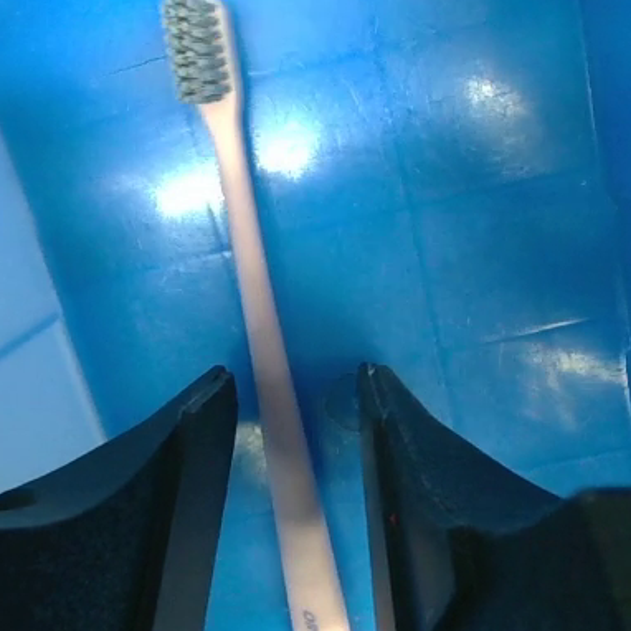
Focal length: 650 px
how far forward along the gripper's pointing direction is the toothbrush relative to the finger tips
[centimetres]
Answer:
4.2 cm.
Is the blue bin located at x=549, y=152 leftward or rightward of the gripper?
Answer:
Right.
How big is the sideways gap from the hand to the toothbrush, and which way, in centimetres?
Answer:
Left 1.8 cm.
Does the TCP fall short of the blue bin after 6 cm along its heading? Reply YES or NO.
Answer:
NO.
